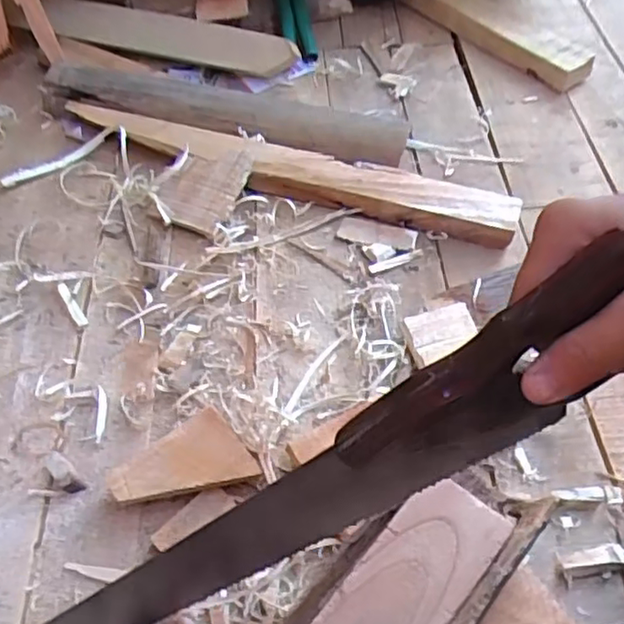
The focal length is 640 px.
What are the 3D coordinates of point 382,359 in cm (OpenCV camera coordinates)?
(6.0, 4.0, 54.4)

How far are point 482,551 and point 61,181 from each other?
0.571m

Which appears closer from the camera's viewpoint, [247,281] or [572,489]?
[572,489]

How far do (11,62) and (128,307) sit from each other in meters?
0.498

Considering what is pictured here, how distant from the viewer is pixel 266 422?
488 millimetres

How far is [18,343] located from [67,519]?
178 millimetres

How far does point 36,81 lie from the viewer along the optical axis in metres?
0.822

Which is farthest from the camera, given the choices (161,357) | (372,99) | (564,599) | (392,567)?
(372,99)

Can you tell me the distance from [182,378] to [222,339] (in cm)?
5.4

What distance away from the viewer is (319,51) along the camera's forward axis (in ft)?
2.807

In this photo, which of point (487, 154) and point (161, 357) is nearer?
point (161, 357)

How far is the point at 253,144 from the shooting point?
0.704 metres

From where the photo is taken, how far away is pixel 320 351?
0.563 meters

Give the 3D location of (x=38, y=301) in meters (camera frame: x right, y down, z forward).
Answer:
(-0.256, -0.010, 0.602)

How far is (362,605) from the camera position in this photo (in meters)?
0.365

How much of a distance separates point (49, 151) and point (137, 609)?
56.8 centimetres

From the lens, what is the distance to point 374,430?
26.3 cm

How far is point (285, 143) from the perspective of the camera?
698mm

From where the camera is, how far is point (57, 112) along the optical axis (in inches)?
30.71

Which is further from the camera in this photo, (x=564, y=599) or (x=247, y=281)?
(x=247, y=281)

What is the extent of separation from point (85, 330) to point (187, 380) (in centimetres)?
11.5

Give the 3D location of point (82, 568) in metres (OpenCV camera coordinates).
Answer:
(-0.161, 0.180, 0.451)

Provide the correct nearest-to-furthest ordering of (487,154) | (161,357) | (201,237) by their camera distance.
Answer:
(161,357)
(201,237)
(487,154)
